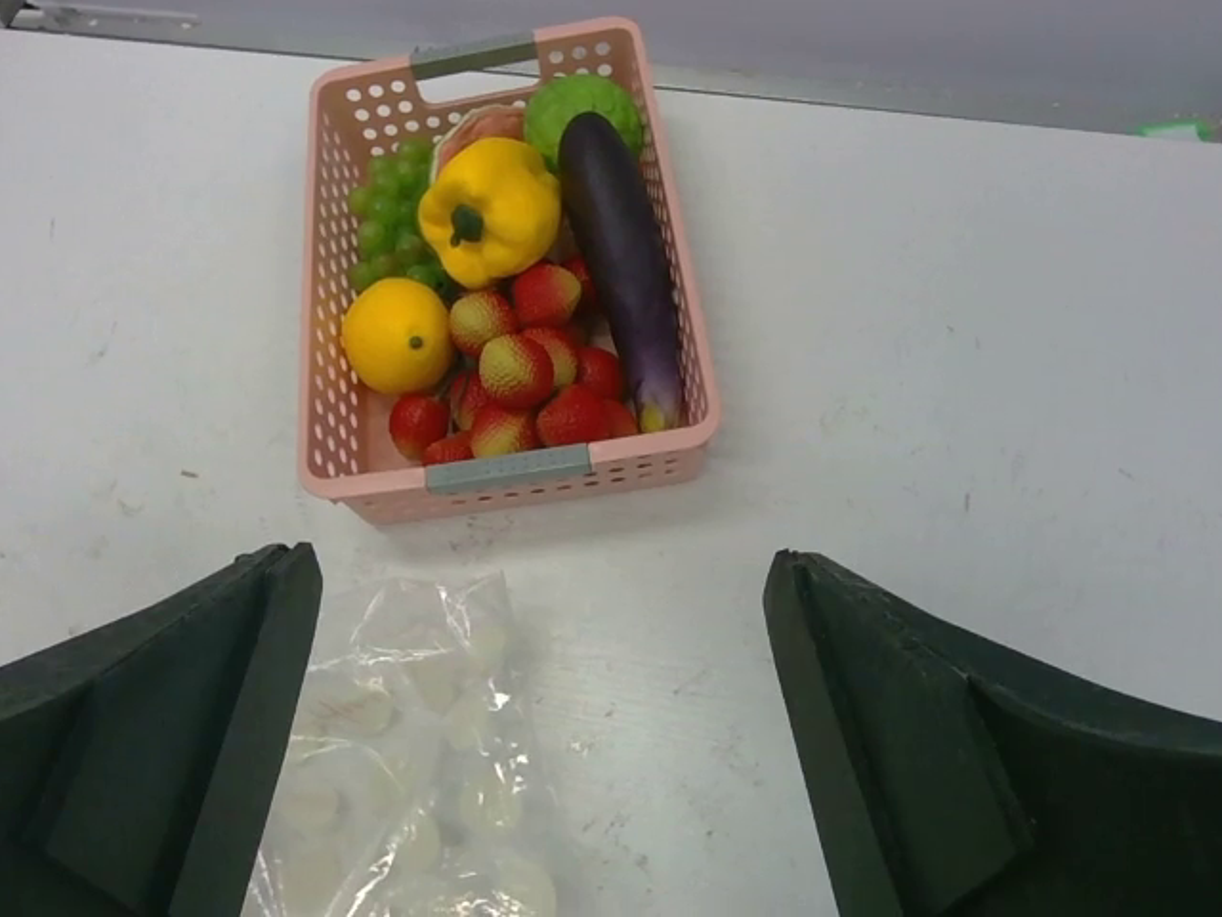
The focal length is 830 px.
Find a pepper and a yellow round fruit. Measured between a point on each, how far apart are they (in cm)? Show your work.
Pepper: pixel (491, 201), depth ≈ 43.3 cm
Yellow round fruit: pixel (396, 323), depth ≈ 44.5 cm
Gap in the image plane ≈ 8.1 cm
Depth gap = 44.5 - 43.3 = 1.2 cm
Total distance = √(gap in the image plane² + depth gap²) = √(8.1² + 1.2²) = 8.2 cm
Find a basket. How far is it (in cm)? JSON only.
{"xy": [367, 106], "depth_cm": 54.4}
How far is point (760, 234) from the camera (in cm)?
53.5
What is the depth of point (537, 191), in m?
0.446
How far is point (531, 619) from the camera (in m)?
0.450
